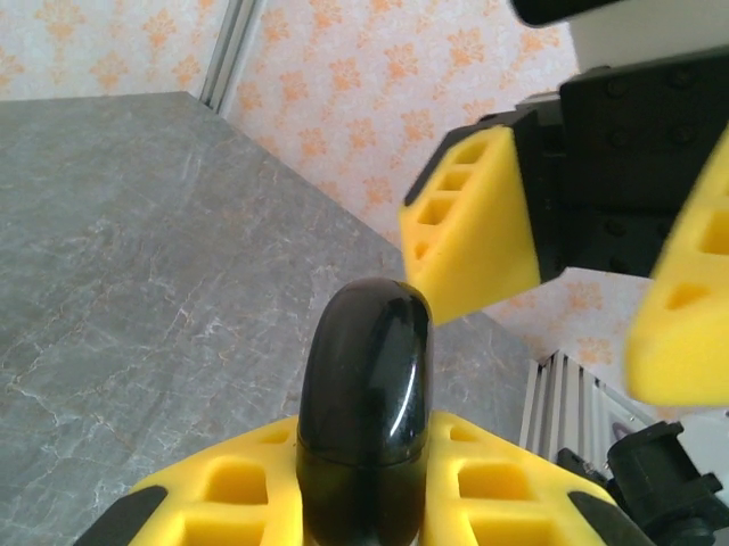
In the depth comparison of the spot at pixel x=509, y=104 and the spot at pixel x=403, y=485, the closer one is the spot at pixel x=403, y=485.
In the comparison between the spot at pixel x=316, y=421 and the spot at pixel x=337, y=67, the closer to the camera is the spot at pixel x=316, y=421.
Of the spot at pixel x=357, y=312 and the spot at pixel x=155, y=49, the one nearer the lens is the spot at pixel x=357, y=312.
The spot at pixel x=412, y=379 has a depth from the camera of 0.066 m.
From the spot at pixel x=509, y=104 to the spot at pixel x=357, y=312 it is 0.633 m.
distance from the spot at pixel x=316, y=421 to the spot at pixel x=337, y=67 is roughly 0.725 m
